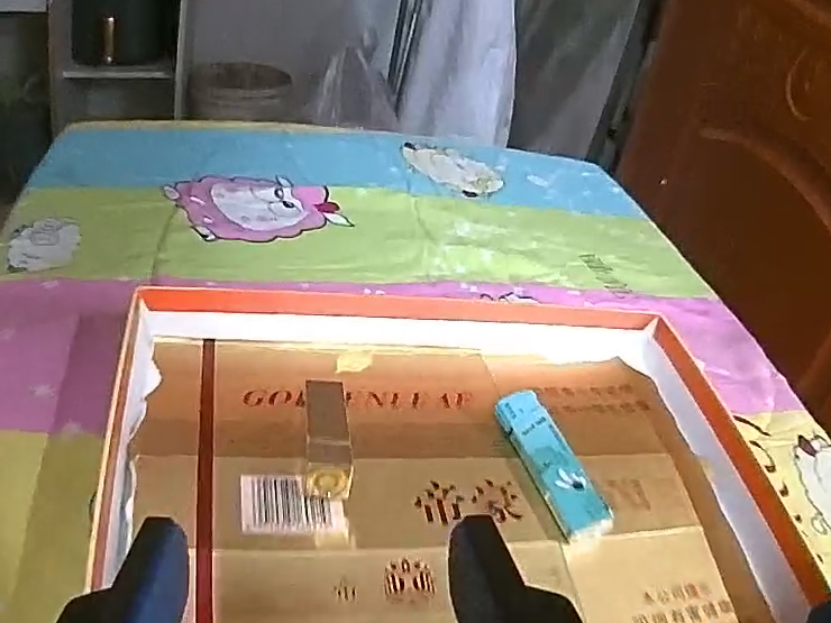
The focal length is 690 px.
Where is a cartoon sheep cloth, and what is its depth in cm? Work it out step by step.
Position in the image: (253, 211)
Endpoints: (178, 208), (340, 211)
Size in pixels = sqrt((340 - 178)**2 + (211 - 208)**2) = 162 px
Physical size ~ 11.6 cm
Depth = focal length * physical size / size in pixels = 690 * 11.6 / 162 = 49.4 cm
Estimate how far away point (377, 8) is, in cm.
190.9
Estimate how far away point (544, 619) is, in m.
0.088
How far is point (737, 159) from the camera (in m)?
0.801
